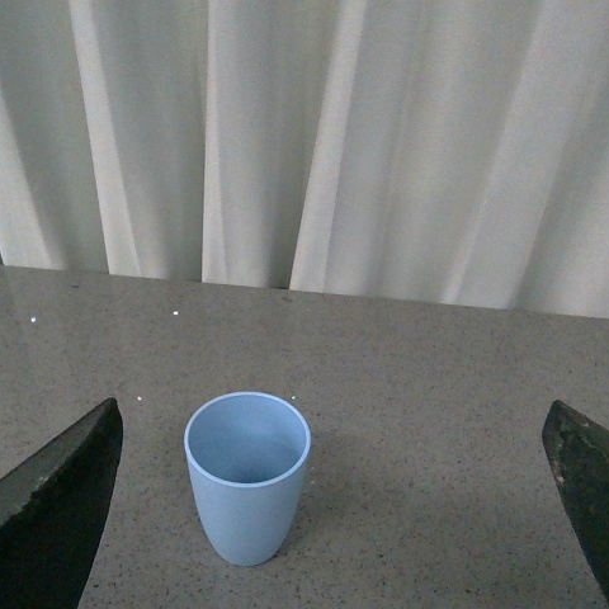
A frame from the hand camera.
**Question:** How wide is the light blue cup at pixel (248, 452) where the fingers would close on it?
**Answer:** Roughly 6.8 cm.

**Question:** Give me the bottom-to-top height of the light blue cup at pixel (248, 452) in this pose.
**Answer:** Roughly 10.3 cm.

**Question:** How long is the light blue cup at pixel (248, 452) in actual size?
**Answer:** Roughly 11.7 cm.

